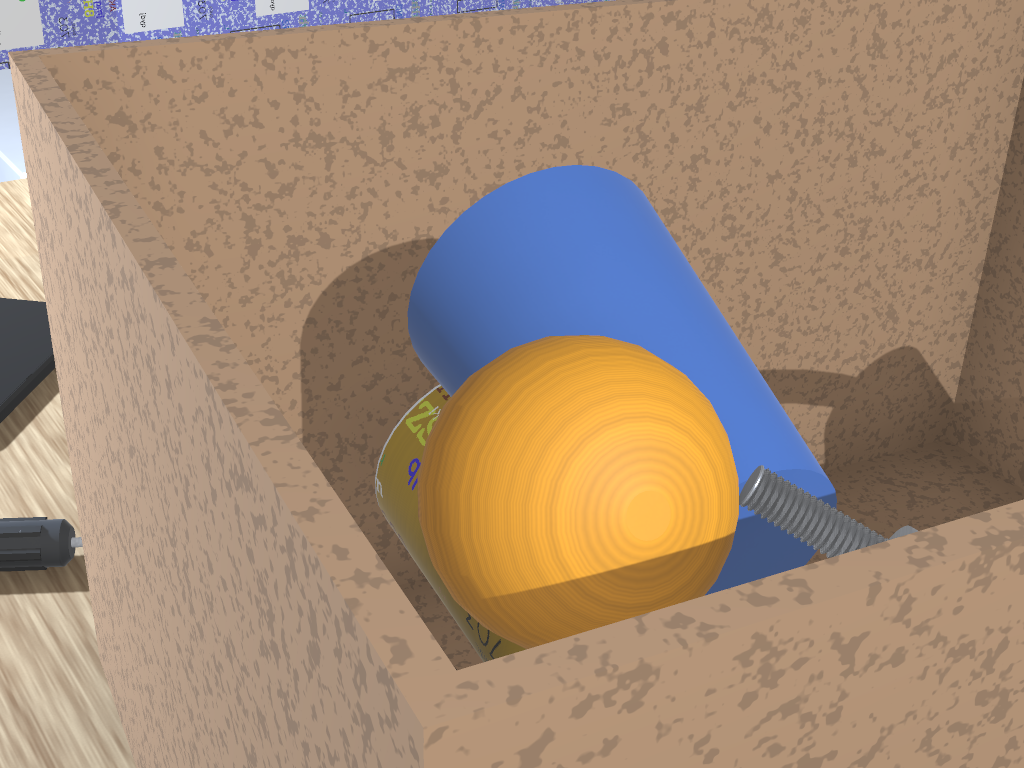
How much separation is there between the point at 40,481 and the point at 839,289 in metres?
0.354

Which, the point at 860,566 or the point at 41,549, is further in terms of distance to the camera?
the point at 41,549

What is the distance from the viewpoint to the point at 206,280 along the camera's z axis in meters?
0.429

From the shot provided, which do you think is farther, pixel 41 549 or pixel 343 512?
pixel 41 549

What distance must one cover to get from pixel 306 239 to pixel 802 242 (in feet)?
0.687

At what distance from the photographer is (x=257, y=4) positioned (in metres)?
3.373

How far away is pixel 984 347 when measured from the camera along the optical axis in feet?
1.973

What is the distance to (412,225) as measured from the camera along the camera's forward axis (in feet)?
1.489

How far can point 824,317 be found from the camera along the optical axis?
56.2cm

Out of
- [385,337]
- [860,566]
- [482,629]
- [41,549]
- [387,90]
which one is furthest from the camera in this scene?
[41,549]

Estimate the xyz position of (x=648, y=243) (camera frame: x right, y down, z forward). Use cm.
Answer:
(3.7, -3.8, 35.9)

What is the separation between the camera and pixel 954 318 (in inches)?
23.59

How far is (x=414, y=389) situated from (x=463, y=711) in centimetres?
34.1

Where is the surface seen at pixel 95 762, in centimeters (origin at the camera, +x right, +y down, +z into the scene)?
(-13.7, 12.4, 43.9)

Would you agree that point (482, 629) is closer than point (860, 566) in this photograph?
No

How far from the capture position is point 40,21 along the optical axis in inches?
120.58

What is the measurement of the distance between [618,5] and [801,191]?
0.119 m

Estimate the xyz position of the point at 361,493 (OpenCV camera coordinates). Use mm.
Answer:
(-56, 40, 494)

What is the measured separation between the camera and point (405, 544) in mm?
432

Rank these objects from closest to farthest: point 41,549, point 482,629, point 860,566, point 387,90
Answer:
point 860,566 < point 482,629 < point 387,90 < point 41,549

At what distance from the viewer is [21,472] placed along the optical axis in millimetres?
591

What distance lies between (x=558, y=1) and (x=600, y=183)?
3741mm

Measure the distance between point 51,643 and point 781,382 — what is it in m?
0.309
